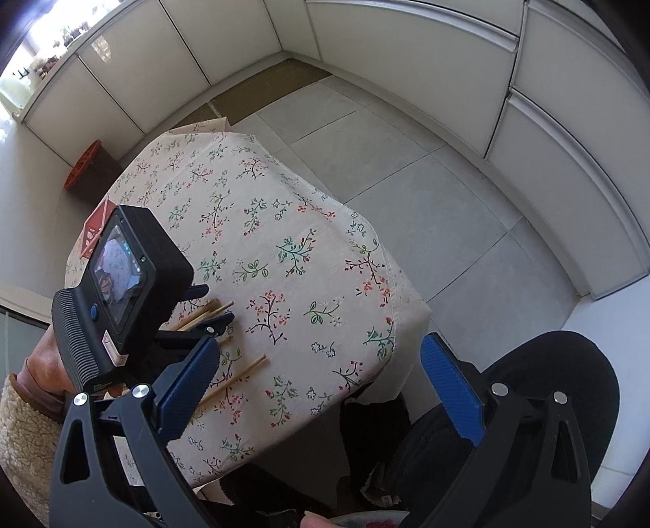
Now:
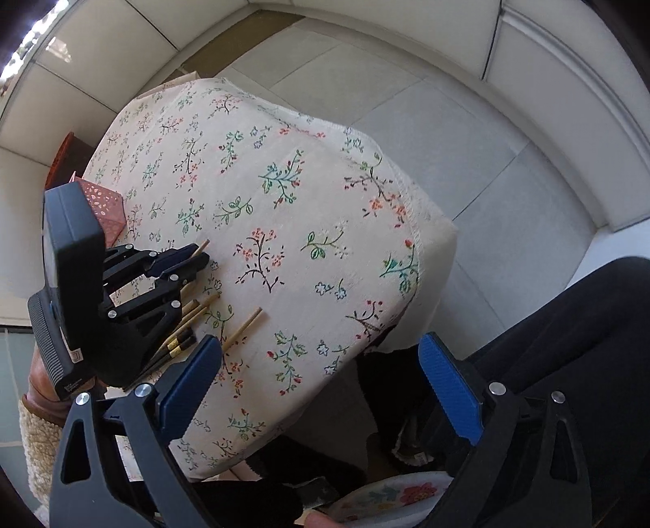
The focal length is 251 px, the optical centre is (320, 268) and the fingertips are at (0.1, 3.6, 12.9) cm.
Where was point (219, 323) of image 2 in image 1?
[227, 361]
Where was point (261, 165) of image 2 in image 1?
[279, 236]
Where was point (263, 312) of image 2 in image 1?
[266, 359]
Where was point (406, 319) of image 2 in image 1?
[382, 378]
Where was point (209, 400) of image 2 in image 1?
[206, 423]
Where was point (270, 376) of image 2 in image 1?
[265, 410]
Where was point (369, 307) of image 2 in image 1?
[352, 366]
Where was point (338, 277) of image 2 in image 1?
[330, 340]
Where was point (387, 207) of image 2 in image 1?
[376, 289]
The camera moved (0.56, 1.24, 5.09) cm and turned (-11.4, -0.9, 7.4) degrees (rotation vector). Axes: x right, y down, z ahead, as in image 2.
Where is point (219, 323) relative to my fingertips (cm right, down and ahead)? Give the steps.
In image 1: (227, 361)
Lens distortion: large, but it has little effect on this depth
With the camera's turn undone = (227, 361) rotated by (11.4, 0.9, -7.4) degrees = (245, 317)
Shift in x = 245 − 219 = 26 px
Pixels from centre = 245 − 320 = -75 px
Depth = (focal length × move right − pixels from centre × move ahead) / shift = (251 × 0.56 − (-75) × 5.09) / 26 = (140.56 − (-381.75)) / 26 = 522.31 / 26 = 20.1 cm
Right of the camera ≈ -8.8 cm
Down from the camera ≈ 4.7 cm
Offset = (right, down, depth) − fingertips = (-8.8, 4.7, 20.1) − (0.1, 3.6, 12.9) = (-8.9, 1.1, 7.2) cm
Between the fingers? no
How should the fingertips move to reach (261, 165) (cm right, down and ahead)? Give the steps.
In image 1: (279, 236)
Lens distortion: too large to triangulate
Depth by eye ≈ 21.6 cm
Right of the camera ≈ -5.6 cm
Down from the camera ≈ -9.7 cm
Offset = (right, down, depth) − fingertips = (-5.6, -9.7, 21.6) − (0.1, 3.6, 12.9) = (-5.7, -13.3, 8.7) cm
Between the fingers? no
